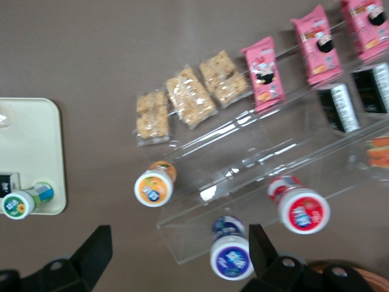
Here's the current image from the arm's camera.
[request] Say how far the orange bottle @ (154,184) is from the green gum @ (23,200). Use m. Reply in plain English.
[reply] Straight-line distance, the orange bottle @ (154,184) to the green gum @ (23,200): 0.304 meters.
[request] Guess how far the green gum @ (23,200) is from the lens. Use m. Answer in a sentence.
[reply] The camera is separated from the green gum @ (23,200) by 0.458 meters.
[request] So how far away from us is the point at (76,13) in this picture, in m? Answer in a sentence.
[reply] The distance between the lens and the point at (76,13) is 0.480 meters.
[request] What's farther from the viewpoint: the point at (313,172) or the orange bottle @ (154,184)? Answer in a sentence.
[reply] Seen from the camera, of the point at (313,172) and the orange bottle @ (154,184) the further one is the point at (313,172).
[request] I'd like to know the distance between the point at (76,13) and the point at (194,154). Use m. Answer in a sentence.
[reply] Measured in 3D, the distance from the point at (76,13) to the point at (194,154) is 0.381 meters.
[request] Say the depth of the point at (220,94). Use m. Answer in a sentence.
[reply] The picture puts the point at (220,94) at a depth of 0.443 meters.
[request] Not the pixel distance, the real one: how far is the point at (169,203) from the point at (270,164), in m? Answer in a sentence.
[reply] The estimated distance from the point at (270,164) to the point at (169,203) is 0.241 meters.
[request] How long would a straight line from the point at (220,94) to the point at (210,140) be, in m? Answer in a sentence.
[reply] The 3D distance between the point at (220,94) and the point at (210,140) comes to 0.106 meters.
